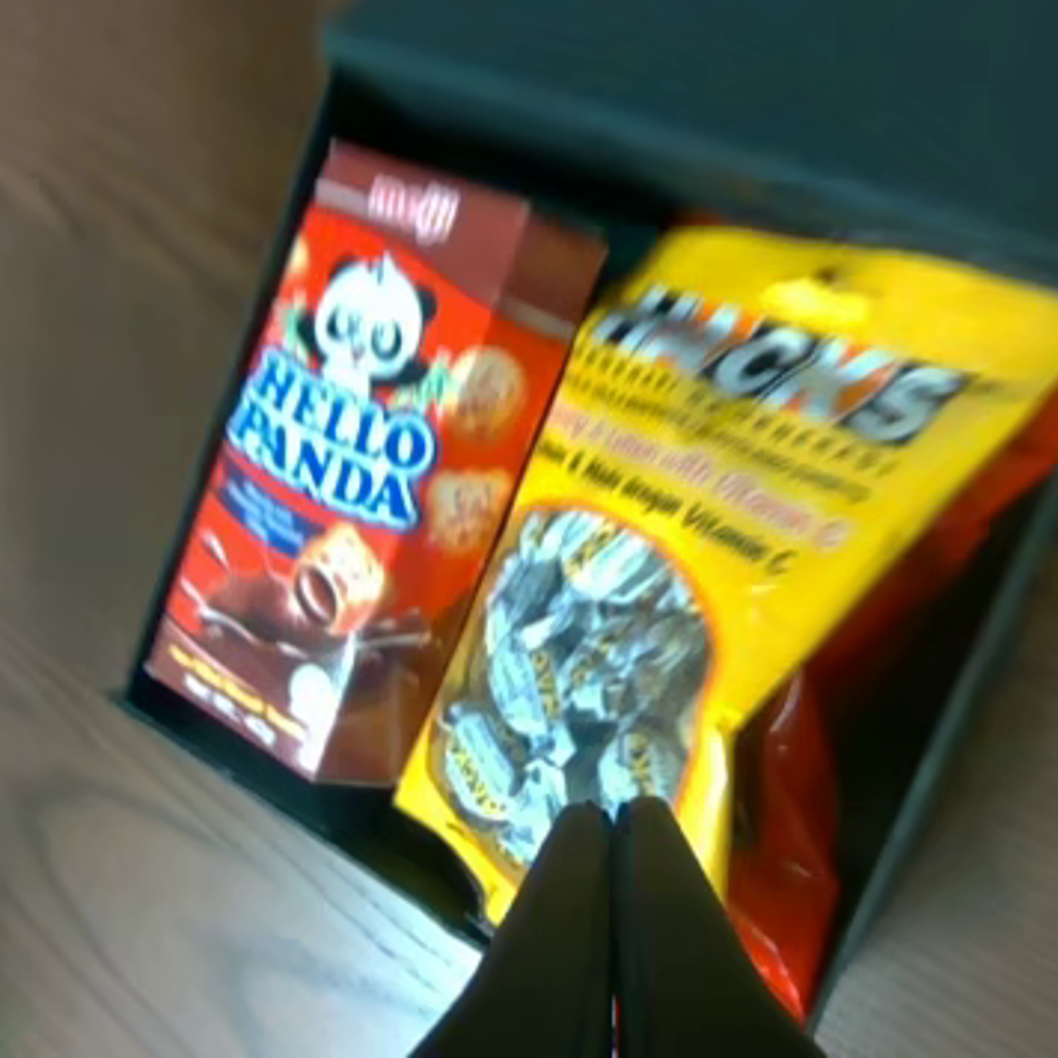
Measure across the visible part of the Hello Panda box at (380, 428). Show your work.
True size ≈ 14.1 cm
Opposite edges: (261, 747), (472, 185)
Size in pixels = √((472 - 261)² + (747 - 185)²) = 600 px
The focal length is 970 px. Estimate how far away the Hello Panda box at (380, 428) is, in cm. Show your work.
Distance from the camera = focal length · true size / size in pixels = 970 · 14.1 / 600 = 22.8 cm
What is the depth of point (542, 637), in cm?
20.9
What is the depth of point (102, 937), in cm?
36.7
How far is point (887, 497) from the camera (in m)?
0.18
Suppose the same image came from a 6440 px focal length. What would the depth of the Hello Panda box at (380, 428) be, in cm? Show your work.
Distance from the camera = focal length · true size / size in pixels = 6440 · 14.1 / 600 = 151.3 cm
